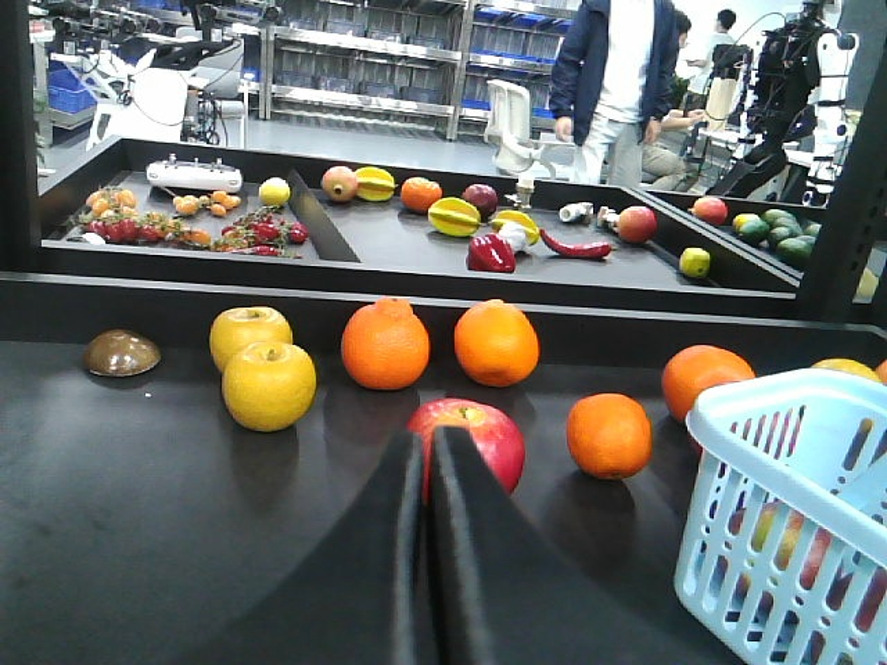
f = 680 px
Would the bright pink-red apple @ (x=635, y=227) mostly fit inside a crop of the image's right half? Answer: yes
If a radar at the camera scanned the scene, which of the bright pink-red apple @ (x=635, y=227) or the orange @ (x=385, y=342) would give the shorter echo delay? Answer: the orange
Drag the basket @ (x=780, y=571) horizontally toward the nearest side edge of the frame. Which of its sides is at the front, right or left? Answer: right
Sorting the orange @ (x=385, y=342) and the bright pink-red apple @ (x=635, y=227) by pixel row counted from the top, smallest first, which ends up first in the list: the bright pink-red apple @ (x=635, y=227) or the orange @ (x=385, y=342)? Answer: the bright pink-red apple
Claim one: the orange @ (x=385, y=342) sits left of the bright pink-red apple @ (x=635, y=227). Claim two: the orange @ (x=385, y=342) sits right of the bright pink-red apple @ (x=635, y=227). Which claim is false, the first claim or the second claim? Answer: the second claim
